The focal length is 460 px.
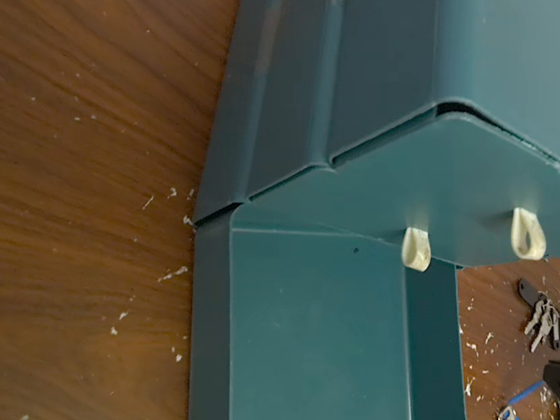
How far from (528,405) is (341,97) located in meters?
0.441

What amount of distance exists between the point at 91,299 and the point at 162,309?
3.7 cm

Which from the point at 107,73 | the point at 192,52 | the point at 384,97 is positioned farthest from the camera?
the point at 192,52

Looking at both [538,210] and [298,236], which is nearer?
[538,210]

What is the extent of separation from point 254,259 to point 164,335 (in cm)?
6.9

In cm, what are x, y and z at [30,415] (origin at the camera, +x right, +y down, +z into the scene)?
(-11.4, 9.2, 27.5)

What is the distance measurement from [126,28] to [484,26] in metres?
0.248

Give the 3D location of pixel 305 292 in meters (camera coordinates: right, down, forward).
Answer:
(0.023, 0.057, 0.353)

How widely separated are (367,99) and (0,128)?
208 mm

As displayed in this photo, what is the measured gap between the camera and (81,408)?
28.4 centimetres

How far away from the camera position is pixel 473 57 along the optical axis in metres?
0.139

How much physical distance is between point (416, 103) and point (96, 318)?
22.1 cm

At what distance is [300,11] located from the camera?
0.246m

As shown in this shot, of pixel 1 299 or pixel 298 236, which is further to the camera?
pixel 298 236

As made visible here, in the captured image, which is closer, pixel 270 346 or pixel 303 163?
pixel 303 163

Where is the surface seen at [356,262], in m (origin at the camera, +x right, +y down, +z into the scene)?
(0.066, 0.041, 0.379)

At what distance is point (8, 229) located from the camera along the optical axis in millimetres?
283

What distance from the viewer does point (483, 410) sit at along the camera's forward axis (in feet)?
1.397

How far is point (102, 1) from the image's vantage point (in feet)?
1.052

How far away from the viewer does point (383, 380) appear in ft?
1.230

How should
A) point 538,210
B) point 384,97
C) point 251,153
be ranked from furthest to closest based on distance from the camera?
point 251,153 > point 538,210 > point 384,97

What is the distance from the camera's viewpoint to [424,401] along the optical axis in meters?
0.371

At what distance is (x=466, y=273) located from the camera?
1.452ft
